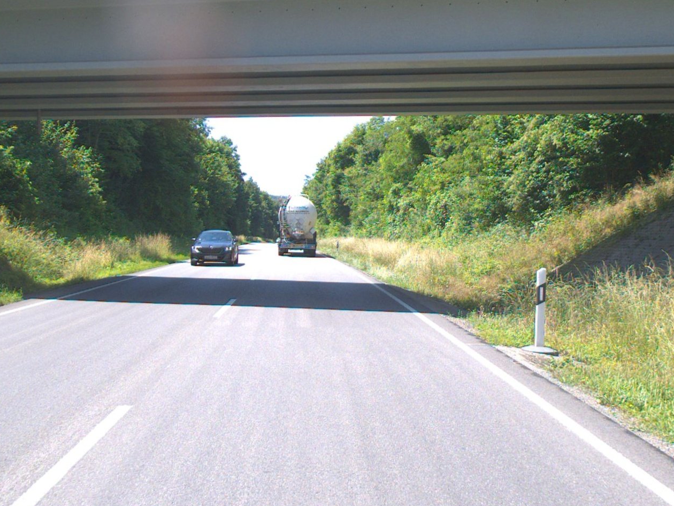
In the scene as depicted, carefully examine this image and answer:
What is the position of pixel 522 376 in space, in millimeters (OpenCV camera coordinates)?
(2025, 1276, 9452)

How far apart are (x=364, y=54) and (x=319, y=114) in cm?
707

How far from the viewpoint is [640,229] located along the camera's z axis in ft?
78.6

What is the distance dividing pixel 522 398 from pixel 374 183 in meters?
67.8

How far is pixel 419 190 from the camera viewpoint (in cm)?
5831

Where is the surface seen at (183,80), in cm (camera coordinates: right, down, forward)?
(-389, -415, 2170)

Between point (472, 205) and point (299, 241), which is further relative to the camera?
point (299, 241)

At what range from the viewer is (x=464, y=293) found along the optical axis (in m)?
26.7

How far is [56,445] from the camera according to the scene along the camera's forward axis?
6165mm

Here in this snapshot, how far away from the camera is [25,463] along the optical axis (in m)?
5.69

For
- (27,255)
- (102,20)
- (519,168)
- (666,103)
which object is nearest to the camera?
(102,20)

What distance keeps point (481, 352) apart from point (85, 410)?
5.63 metres

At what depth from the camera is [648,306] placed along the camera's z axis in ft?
40.2

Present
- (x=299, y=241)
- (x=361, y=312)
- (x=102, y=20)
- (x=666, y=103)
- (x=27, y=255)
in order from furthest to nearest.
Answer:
(x=299, y=241) → (x=27, y=255) → (x=666, y=103) → (x=102, y=20) → (x=361, y=312)

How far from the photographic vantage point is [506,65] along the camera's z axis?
1835 centimetres

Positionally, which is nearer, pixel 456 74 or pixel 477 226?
pixel 456 74

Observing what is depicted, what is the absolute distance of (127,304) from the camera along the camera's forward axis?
1781cm

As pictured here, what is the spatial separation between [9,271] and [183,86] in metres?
11.1

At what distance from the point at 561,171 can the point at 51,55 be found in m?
17.9

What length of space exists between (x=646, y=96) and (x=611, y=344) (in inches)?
440

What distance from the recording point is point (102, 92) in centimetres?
2244

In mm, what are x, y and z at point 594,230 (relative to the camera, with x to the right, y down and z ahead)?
(7644, -638, 25710)

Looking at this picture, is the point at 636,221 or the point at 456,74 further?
the point at 636,221
